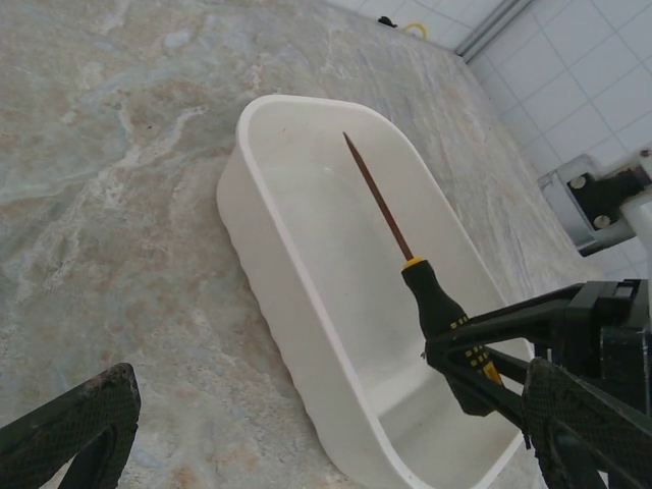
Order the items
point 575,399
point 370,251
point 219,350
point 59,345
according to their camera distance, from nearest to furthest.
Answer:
point 575,399 < point 59,345 < point 219,350 < point 370,251

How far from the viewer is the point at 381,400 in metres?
0.26

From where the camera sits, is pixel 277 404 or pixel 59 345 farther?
pixel 277 404

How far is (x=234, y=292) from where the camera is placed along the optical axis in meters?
0.24

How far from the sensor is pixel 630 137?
655 millimetres

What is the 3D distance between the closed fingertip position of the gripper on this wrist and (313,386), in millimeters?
120

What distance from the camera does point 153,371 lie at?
0.636 ft

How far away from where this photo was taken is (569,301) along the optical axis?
0.18 m

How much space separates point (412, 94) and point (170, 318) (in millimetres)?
452

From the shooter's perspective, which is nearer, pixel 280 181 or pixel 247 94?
pixel 280 181

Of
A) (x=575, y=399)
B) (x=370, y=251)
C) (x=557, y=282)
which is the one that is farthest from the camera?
(x=557, y=282)

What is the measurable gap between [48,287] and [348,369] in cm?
14.5

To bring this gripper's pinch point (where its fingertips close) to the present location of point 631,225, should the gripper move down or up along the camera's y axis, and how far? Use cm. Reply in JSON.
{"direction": "up", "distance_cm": 4.1}

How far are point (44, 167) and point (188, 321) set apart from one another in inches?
4.41

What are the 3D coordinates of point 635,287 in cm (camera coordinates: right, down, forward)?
(14.6, 1.9, 18.5)

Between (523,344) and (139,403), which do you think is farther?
(523,344)

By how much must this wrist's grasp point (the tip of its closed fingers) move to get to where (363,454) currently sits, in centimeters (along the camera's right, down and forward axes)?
(1.7, 6.5, 9.2)

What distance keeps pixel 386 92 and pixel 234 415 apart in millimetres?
416

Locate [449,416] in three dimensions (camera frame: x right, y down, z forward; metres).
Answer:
(0.086, 0.117, 0.274)

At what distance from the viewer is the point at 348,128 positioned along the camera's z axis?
30.5 cm

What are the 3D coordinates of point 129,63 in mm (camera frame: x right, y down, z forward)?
(-137, -128, 278)

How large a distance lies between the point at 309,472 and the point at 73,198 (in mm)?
194

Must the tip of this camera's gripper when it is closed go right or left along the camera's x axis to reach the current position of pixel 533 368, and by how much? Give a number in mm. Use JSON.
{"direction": "right", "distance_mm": 47}

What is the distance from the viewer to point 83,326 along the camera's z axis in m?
0.19

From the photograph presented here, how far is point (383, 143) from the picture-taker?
0.32 meters

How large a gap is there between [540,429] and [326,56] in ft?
1.45

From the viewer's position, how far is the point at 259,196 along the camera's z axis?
20.2 cm
